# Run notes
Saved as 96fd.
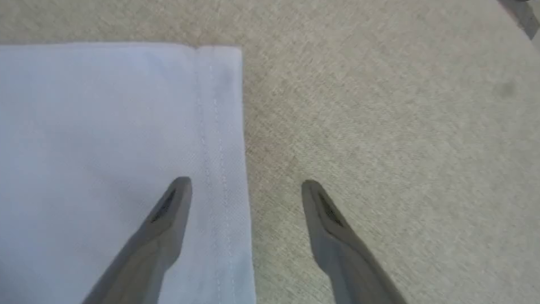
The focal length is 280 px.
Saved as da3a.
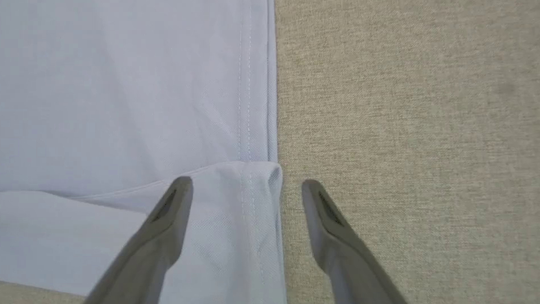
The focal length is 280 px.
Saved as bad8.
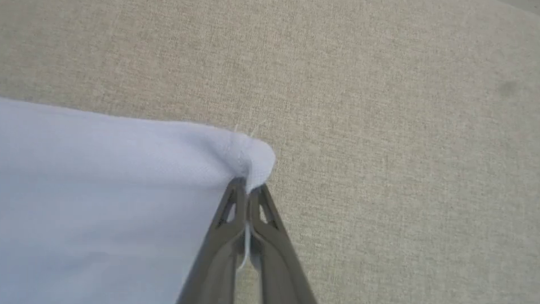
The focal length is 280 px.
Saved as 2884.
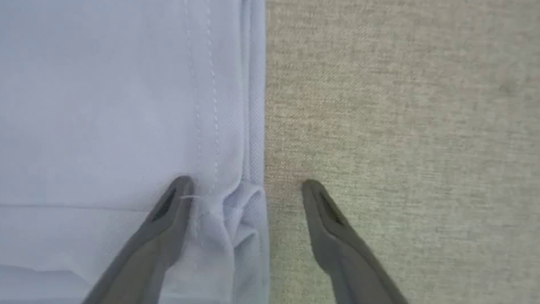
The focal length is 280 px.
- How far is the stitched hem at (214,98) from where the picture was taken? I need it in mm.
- approx. 101 mm
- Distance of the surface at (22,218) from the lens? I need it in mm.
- approx. 105 mm
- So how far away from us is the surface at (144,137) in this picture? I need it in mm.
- approx. 103 mm
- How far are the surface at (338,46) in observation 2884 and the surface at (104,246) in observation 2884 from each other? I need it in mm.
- approx. 119 mm
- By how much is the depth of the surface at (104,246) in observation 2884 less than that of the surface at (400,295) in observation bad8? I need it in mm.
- 62 mm
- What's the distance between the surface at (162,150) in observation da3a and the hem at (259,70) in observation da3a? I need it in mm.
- approx. 82 mm
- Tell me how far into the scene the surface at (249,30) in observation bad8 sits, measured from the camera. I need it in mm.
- approx. 194 mm
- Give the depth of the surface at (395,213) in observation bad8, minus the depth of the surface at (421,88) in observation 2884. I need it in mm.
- 73 mm
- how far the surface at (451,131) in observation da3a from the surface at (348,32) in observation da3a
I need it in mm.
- approx. 78 mm
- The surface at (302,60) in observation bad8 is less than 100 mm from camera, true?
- no
